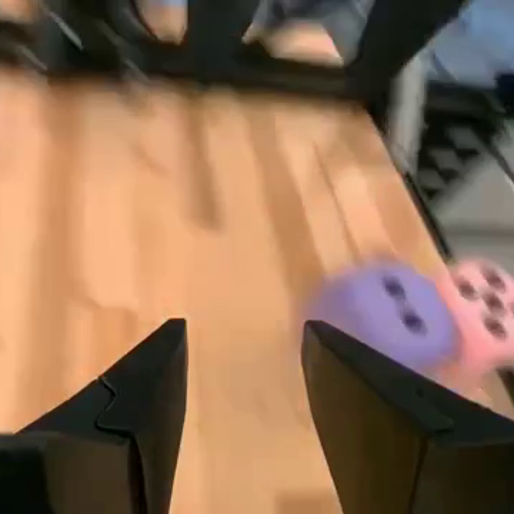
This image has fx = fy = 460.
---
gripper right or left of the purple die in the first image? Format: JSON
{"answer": "left"}
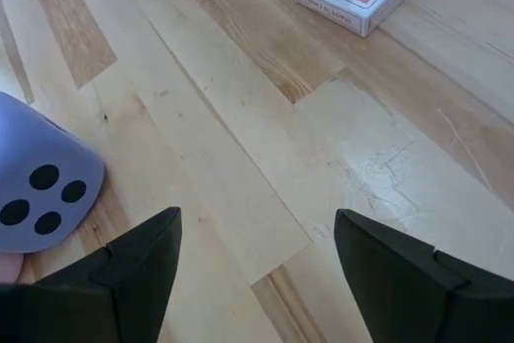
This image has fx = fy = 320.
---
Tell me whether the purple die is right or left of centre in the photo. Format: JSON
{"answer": "left"}
